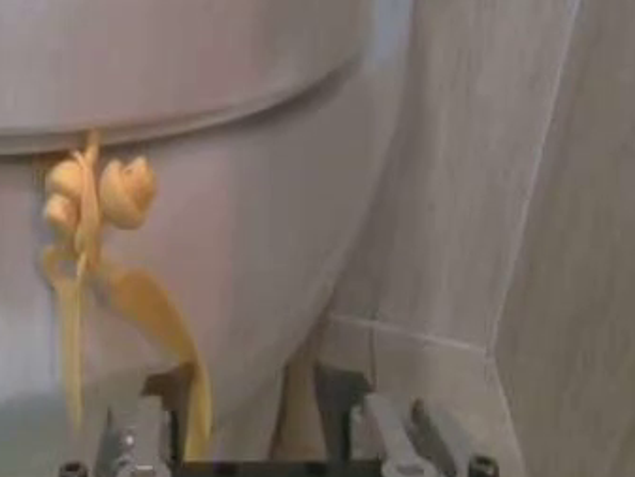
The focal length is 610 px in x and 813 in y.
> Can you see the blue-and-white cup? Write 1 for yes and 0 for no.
0
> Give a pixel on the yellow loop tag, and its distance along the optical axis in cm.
(97, 202), 18.0 cm
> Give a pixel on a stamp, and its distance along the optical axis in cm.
Not found
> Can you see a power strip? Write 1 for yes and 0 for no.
0
